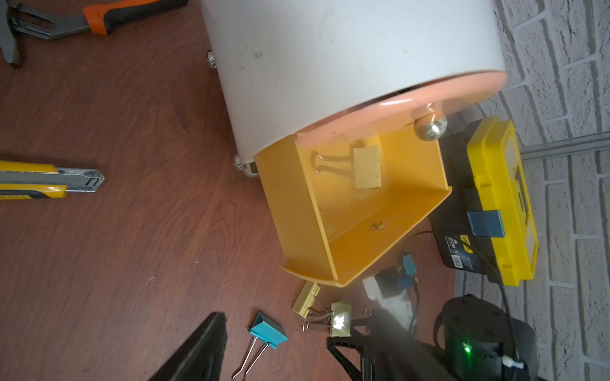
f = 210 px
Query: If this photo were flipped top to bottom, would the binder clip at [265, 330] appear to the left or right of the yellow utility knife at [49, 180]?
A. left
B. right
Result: B
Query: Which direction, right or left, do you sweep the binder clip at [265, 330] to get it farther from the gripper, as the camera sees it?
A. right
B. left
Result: B
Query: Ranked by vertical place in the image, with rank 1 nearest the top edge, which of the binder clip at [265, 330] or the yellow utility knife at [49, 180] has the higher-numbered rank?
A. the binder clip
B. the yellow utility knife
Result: A
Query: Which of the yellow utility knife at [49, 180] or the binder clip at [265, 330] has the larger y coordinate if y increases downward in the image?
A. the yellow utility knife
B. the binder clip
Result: B
